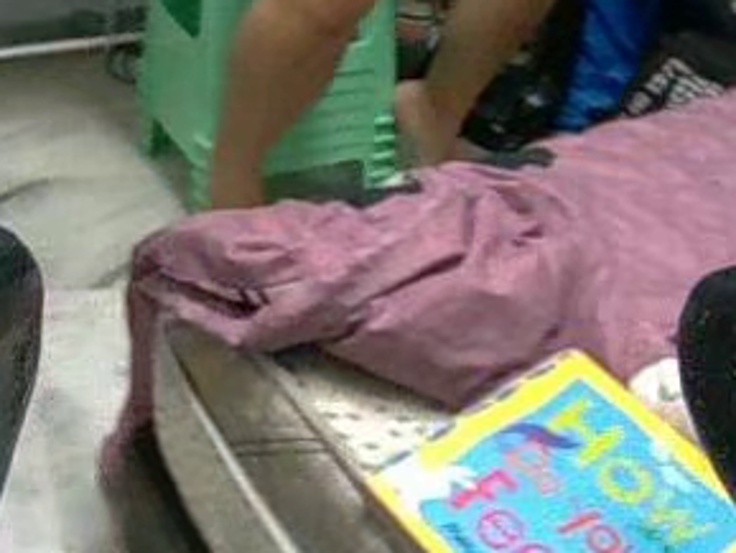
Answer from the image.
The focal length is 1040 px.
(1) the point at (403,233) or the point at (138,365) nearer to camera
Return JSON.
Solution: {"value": "point at (403,233)"}
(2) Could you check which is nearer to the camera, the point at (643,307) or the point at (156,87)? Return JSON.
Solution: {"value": "point at (643,307)"}
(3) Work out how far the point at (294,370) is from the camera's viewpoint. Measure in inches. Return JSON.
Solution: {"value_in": 27.0}
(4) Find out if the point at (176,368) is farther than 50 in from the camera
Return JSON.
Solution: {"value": false}
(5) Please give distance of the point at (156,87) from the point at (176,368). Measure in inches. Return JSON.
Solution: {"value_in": 32.9}
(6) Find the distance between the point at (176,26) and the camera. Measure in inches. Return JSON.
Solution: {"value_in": 55.9}
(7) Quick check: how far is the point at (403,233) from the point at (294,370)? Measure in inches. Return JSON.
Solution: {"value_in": 4.6}
